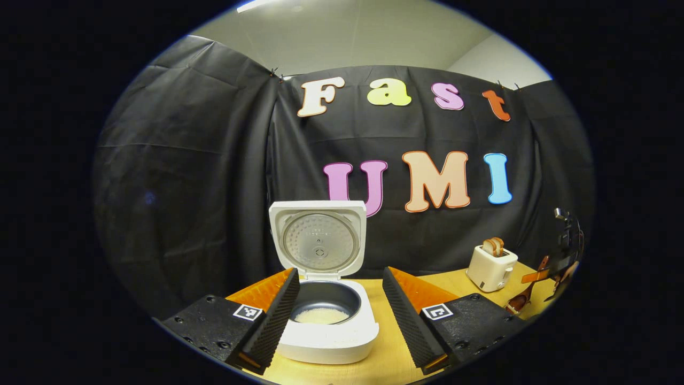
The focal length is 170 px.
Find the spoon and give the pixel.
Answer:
[528,291]

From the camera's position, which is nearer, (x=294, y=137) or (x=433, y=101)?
(x=433, y=101)

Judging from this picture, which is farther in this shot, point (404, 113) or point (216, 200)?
point (404, 113)

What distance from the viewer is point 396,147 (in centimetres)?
71.4

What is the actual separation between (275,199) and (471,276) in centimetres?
100.6

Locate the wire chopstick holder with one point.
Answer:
[512,307]

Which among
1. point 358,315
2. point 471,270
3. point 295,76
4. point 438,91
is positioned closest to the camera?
point 358,315

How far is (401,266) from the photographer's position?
0.741 meters

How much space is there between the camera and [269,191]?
0.838 metres

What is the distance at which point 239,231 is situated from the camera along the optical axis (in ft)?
2.161

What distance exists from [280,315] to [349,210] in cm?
30.8

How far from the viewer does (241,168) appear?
0.691 meters

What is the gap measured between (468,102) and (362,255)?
988 mm

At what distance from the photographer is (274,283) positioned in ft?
0.364

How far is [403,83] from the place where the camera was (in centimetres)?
67.8

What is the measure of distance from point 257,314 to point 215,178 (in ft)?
2.182

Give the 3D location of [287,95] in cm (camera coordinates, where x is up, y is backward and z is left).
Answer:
(71.4, -86.7, 32.4)

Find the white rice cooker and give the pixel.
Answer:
[325,331]

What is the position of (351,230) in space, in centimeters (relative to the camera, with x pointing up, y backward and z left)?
(-9.4, -39.6, -2.8)

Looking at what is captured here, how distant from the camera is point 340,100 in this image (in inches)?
31.32
